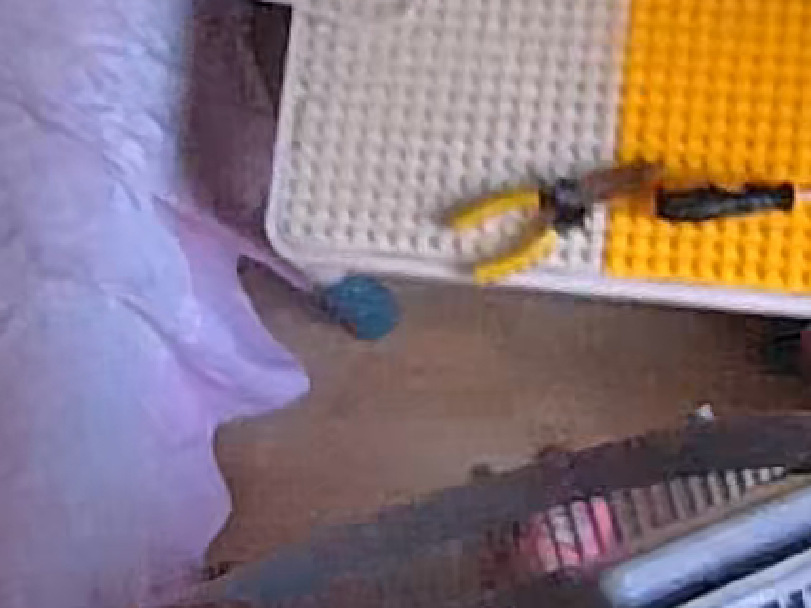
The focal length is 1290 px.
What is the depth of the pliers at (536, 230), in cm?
96.0
